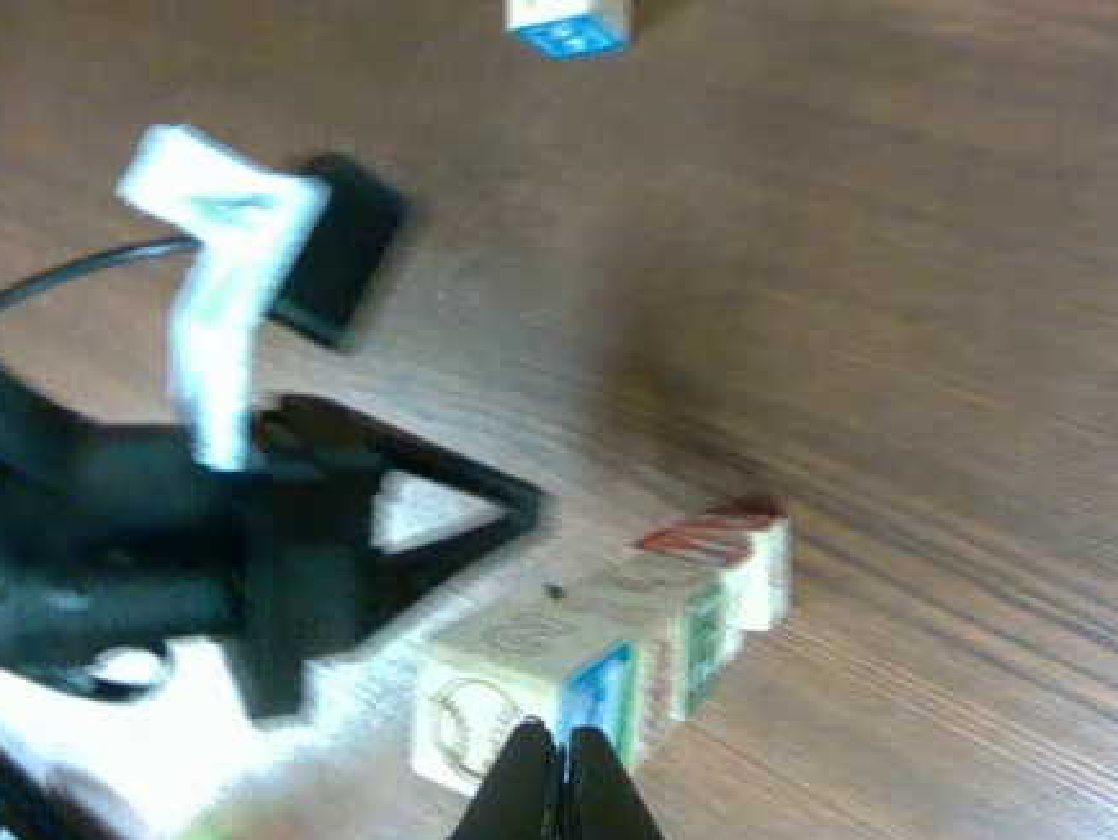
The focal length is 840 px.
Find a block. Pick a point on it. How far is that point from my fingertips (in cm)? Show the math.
Where the fingertips would meet: pixel (552, 768), depth ≈ 9.5 cm
Block: pixel (529, 660), depth ≈ 14.7 cm
Forward = object depth − fingertip depth = 14.7 − 9.5 = 5.2 cm
Right of the fingertips ≈ -0.4 cm
Down from the fingertips ≈ 0.0 cm
Straight-line distance = √(forward² + right² + down²) = √(5.2² + (-0.4)² + 0.0²) = 5.2 cm
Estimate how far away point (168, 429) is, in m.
0.209
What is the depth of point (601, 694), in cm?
14.9
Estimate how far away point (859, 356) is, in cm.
25.6
